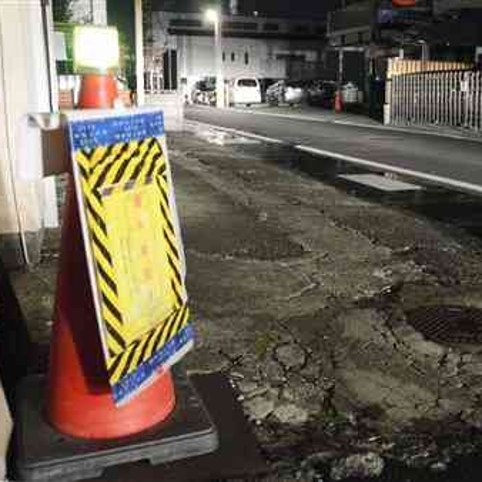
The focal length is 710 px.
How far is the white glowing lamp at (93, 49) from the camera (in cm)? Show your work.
Edges: (94, 25), (94, 72)
Real size ≈ 17.7 cm
Size in pixels = 72 - 25 = 47 px
Distance from the camera = focal length × real size / size in pixels = 710 × 17.7 / 47 = 267.4 cm
